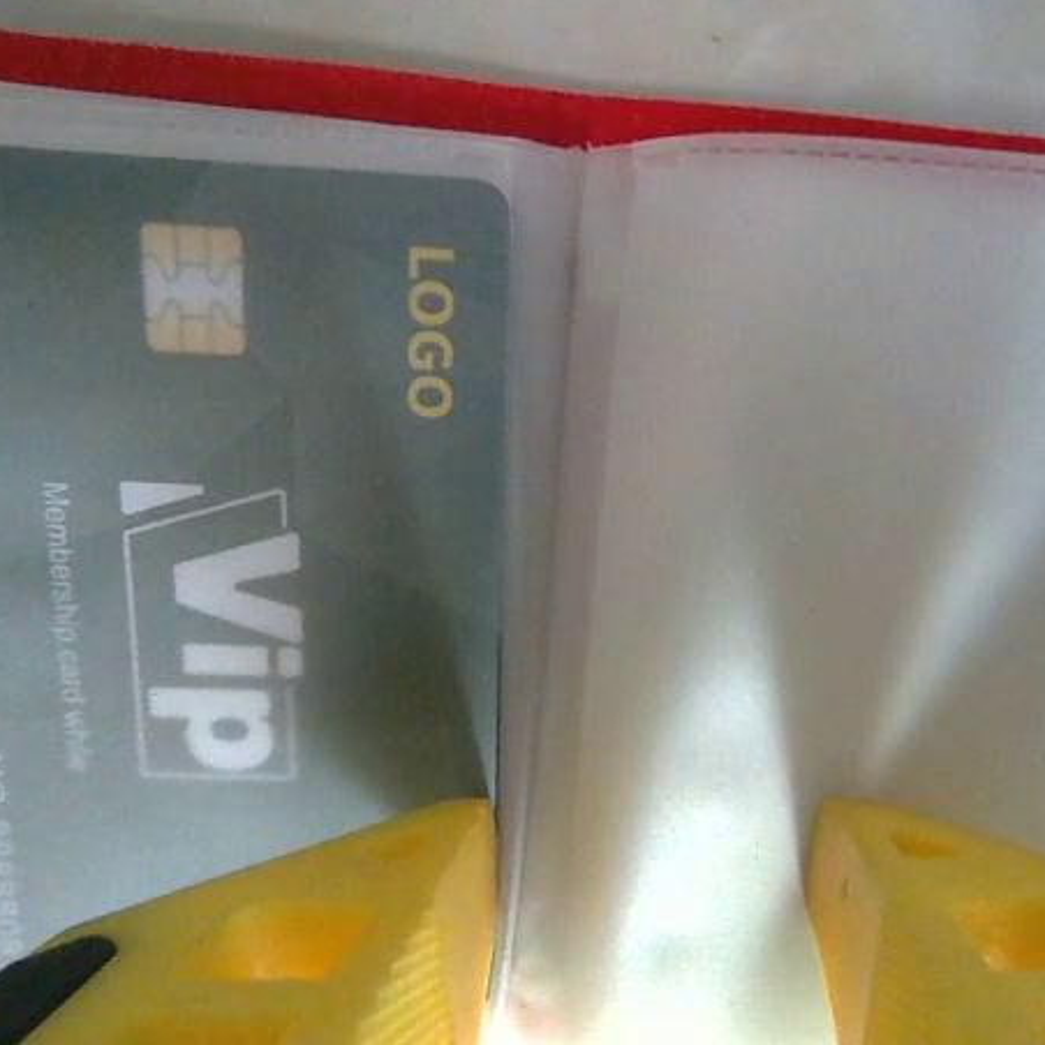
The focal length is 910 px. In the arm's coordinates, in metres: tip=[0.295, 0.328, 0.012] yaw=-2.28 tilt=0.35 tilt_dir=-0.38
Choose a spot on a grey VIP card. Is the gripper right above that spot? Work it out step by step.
Grey VIP card: pixel (211, 380)
Going straight down, the gripper lands at: (663, 843)
Error right in the image ≈ -0.041 m
Error up in the image ≈ 0.046 m
Image right, in the arm's axes = (cos(yaw), sin(yaw)) = (cos(-2.28), sin(-2.28)) = (-0.651, -0.759)
Image up, in the arm's axes = (-sin(yaw), cos(yaw)) = (0.759, -0.651)
Move = error right · image right + error up · image up = -0.041 · (-0.651, -0.759) + 0.046 · (0.759, -0.651) = (0.062, 0.001) m
Target = tip + move = (0.295, 0.328) + (0.062, 0.001) = (0.357, 0.329) m
Length of the move = √(0.062² + 0.001²) = 0.062 m
Lined up (within 0.02 m)? 0.062 ≥ 0.02, so no
